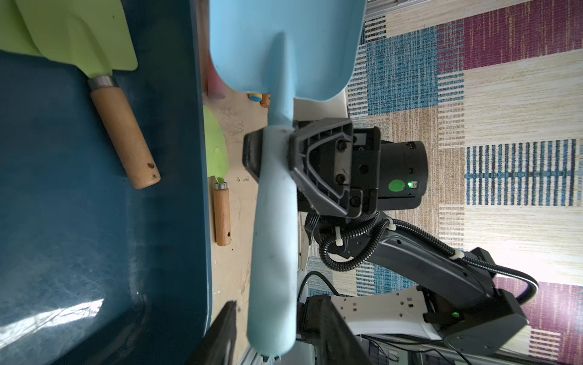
Which would survive longer if the image were gradually cropped from the right: the wooden handle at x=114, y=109 or the shovel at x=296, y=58? Answer: the wooden handle
Suppose the frame gets spun around a half turn. Would the pale green blade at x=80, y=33 then be to the left or right of the shovel? Answer: right
If the wooden handle were pushed directly toward the centre of the photo, which way would it move in the image, right or left? Answer: right
With fake shallow focus locked on the nearest part of the scene, which of the shovel or the pale green blade would look crisper? Answer: the shovel
In a coordinate system for this image where y increases upward, would the wooden handle get a higher y value than the pale green blade? Answer: no
